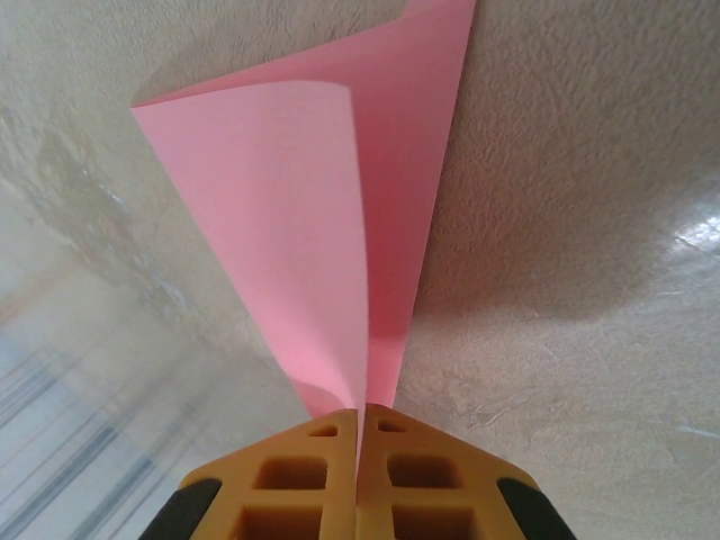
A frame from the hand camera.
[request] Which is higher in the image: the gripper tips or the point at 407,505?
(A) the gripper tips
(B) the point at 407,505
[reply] A
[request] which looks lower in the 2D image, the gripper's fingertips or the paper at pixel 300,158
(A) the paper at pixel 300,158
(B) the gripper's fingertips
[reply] B
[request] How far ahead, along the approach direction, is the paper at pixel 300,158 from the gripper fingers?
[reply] 0.018 metres
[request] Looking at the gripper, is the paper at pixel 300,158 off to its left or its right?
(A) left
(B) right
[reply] A
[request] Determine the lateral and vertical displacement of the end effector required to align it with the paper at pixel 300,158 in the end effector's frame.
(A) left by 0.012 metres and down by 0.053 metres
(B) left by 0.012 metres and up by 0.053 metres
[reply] B
